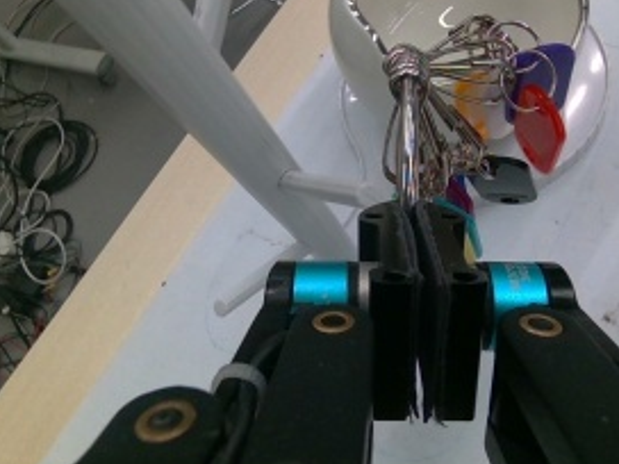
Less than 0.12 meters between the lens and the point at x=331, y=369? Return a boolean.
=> True
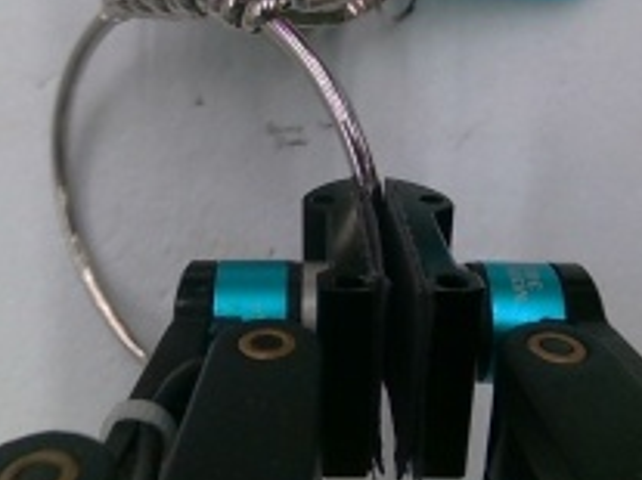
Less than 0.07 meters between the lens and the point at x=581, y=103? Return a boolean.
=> False
